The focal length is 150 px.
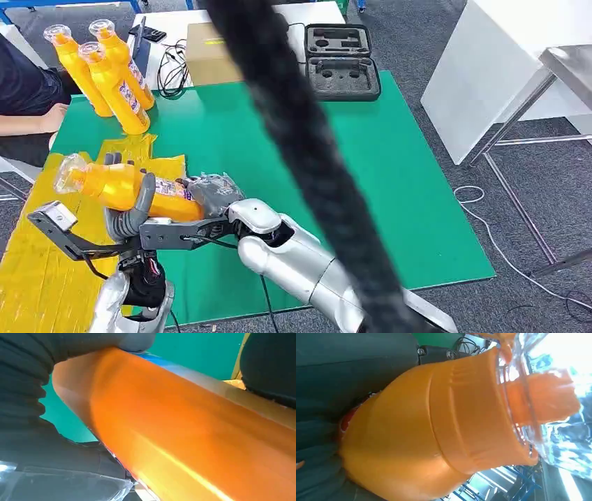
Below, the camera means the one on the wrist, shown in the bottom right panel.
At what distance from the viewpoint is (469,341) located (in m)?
0.68
